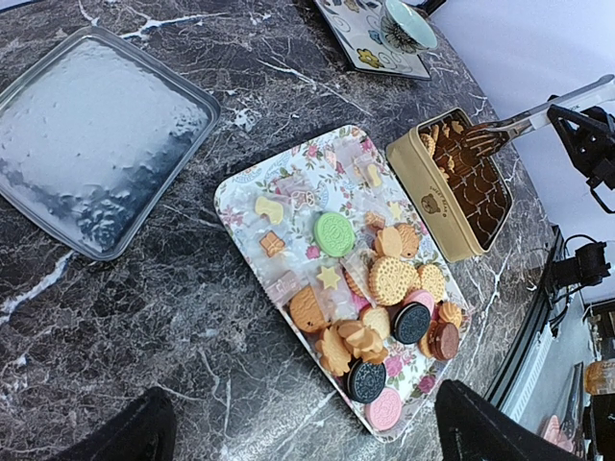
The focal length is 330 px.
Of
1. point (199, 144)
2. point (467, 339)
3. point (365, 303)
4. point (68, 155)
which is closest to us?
point (68, 155)

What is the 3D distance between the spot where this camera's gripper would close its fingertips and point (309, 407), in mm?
196

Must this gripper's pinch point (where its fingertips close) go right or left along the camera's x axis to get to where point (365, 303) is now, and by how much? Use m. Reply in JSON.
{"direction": "right", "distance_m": 0.062}

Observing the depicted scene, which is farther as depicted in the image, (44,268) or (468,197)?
(468,197)

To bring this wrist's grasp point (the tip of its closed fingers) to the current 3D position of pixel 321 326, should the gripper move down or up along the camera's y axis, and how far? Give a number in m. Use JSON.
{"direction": "down", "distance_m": 0.026}

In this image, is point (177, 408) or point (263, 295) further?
point (263, 295)

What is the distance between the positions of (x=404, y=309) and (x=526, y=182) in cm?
60.8

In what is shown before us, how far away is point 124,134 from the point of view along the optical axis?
24.7 centimetres

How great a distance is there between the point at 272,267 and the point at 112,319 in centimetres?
13.7

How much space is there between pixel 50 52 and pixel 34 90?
0.05 meters

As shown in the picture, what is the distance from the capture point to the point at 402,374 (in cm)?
31.5

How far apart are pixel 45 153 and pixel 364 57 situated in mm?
436

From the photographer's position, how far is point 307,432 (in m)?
0.25

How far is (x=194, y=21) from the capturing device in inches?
12.68

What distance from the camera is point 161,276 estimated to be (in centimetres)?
23.6

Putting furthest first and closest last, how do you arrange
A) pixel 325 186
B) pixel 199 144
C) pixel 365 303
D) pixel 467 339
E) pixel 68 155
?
pixel 467 339 → pixel 325 186 → pixel 365 303 → pixel 199 144 → pixel 68 155

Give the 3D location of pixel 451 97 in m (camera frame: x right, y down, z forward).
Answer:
(0.307, -0.271, 0.581)

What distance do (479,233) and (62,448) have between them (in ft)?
1.61

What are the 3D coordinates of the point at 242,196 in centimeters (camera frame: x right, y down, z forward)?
(-5.0, -3.1, 28.6)

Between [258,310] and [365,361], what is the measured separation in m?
0.10

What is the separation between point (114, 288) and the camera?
0.707 feet

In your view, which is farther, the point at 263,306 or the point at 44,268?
the point at 263,306

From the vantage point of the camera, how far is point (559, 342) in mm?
559

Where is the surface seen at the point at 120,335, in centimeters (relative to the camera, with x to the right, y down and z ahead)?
(-13.0, 7.5, 20.8)

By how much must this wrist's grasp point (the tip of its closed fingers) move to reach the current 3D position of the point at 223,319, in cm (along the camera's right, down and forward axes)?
(-6.2, 1.5, 15.8)

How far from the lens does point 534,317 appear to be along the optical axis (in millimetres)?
512

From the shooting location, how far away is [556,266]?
0.59 metres
